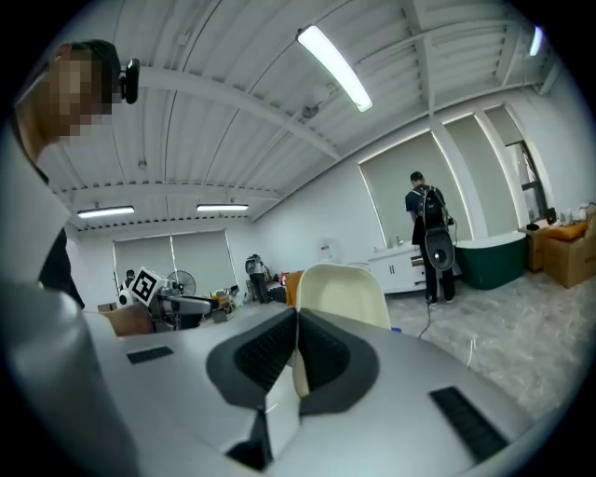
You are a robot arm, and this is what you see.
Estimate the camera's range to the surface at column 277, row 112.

It's 136.6 cm away.

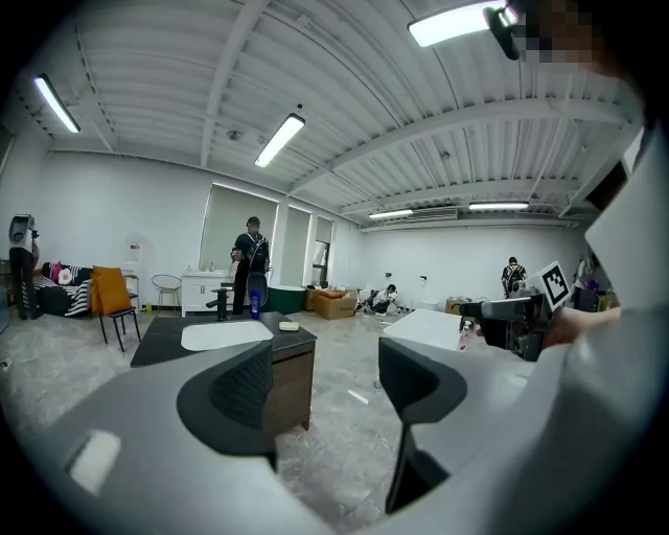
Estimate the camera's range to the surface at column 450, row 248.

It's 387.6 cm away.

